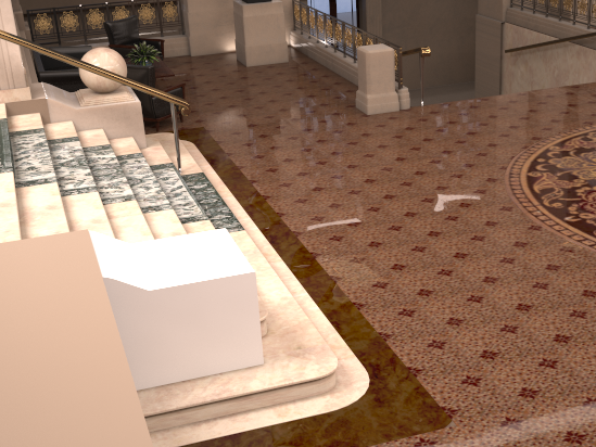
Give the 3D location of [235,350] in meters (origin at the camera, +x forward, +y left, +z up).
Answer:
(6.13, 0.40, -0.82)

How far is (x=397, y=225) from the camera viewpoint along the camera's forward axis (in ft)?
28.8

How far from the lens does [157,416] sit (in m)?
5.81

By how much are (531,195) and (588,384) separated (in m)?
3.57

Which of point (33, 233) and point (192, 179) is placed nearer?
point (33, 233)

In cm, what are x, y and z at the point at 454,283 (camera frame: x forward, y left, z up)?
(752, -124, -48)

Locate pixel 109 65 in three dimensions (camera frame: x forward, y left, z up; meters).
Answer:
(10.30, 1.98, 1.66)

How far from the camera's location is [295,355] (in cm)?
631

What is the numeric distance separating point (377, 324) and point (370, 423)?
4.27 ft

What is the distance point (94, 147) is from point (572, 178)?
4824 millimetres

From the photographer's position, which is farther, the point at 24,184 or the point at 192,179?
the point at 192,179

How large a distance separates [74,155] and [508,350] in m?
4.56

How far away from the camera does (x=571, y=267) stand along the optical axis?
7.67m

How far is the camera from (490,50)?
61.0 feet

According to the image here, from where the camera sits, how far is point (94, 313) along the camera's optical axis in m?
5.22

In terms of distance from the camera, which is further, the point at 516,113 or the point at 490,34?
the point at 490,34

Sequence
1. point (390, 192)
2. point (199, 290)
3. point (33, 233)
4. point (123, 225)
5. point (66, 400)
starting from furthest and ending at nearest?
point (390, 192) → point (123, 225) → point (33, 233) → point (199, 290) → point (66, 400)

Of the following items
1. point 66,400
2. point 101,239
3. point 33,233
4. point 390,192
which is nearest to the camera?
point 66,400

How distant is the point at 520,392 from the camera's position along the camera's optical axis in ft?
19.6

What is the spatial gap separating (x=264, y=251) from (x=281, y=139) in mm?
3457

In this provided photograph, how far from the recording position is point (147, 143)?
1067cm

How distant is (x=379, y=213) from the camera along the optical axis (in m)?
9.08

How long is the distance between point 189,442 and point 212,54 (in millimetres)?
11747
